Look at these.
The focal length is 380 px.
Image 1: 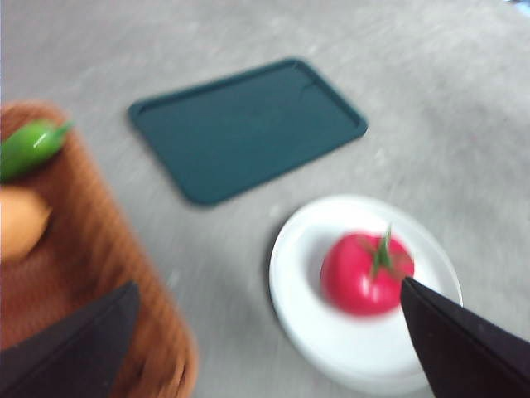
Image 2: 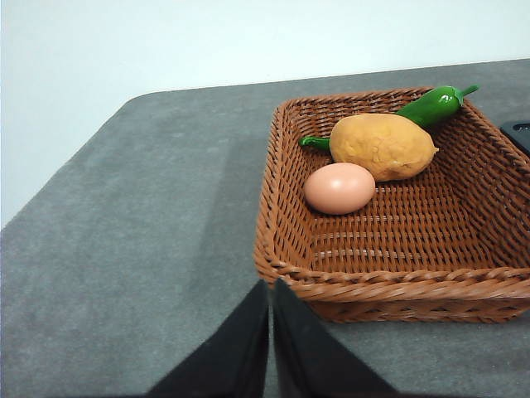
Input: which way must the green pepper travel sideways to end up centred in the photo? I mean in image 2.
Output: left
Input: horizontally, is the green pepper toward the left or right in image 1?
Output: left
